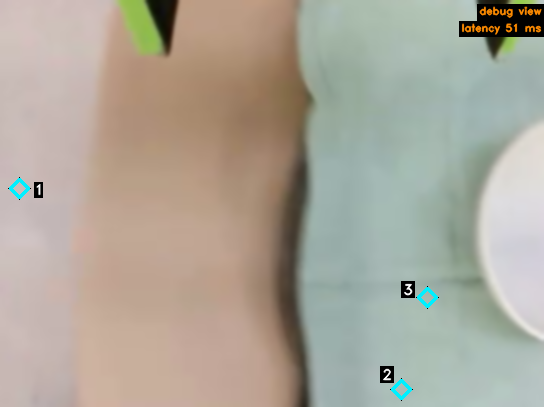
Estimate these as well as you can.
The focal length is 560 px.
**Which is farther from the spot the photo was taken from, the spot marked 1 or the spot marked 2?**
the spot marked 1

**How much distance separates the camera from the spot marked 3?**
0.281 m

